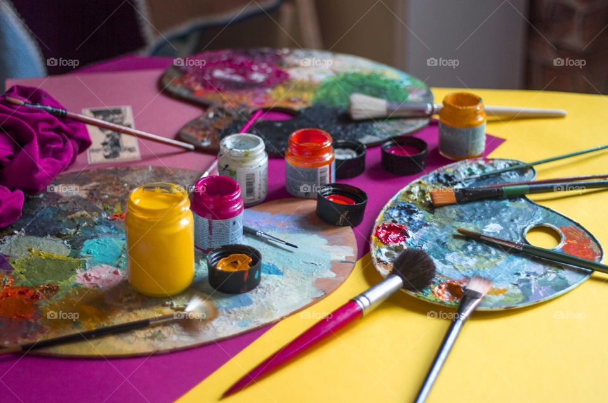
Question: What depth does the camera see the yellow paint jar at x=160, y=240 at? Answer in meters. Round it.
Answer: approx. 0.87 meters

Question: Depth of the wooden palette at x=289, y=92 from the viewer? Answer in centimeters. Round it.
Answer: approx. 124 centimeters

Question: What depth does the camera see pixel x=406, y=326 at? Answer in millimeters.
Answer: approx. 870 millimeters

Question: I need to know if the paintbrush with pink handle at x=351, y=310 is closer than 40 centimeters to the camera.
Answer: no

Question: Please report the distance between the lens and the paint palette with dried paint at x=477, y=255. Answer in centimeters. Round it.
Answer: approx. 94 centimeters

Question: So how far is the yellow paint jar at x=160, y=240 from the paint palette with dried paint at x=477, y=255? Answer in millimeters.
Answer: approx. 276 millimeters

